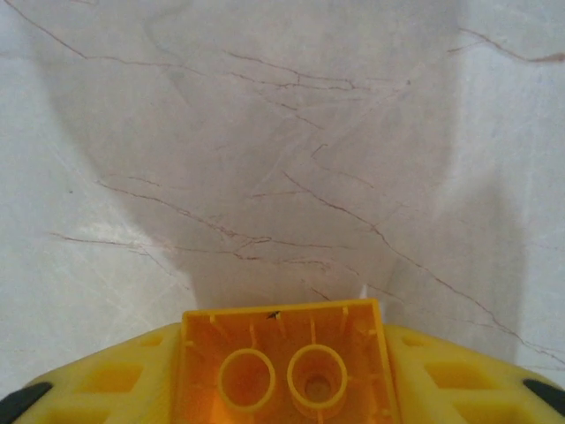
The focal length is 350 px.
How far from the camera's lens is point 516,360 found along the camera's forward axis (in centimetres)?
9.9

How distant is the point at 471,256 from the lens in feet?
0.303

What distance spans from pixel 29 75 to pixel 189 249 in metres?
0.060

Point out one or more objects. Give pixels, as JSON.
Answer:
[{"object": "yellow brick", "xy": [282, 371]}]

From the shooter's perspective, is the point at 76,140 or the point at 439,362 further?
the point at 76,140

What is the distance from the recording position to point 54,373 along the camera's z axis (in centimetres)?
6.7

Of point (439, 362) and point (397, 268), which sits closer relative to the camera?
point (439, 362)

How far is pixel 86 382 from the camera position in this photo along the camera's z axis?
6.9cm

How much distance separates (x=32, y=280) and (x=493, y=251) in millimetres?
132

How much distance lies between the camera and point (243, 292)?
0.326 feet

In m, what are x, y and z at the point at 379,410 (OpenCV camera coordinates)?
(0.023, 0.045, 0.078)

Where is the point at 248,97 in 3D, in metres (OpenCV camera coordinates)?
(-0.007, -0.028, 0.085)

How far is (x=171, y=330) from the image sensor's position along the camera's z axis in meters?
0.085

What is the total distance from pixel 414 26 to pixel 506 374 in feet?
0.249

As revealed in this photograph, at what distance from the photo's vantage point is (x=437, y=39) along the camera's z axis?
7.9 cm

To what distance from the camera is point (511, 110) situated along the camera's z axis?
8.2cm
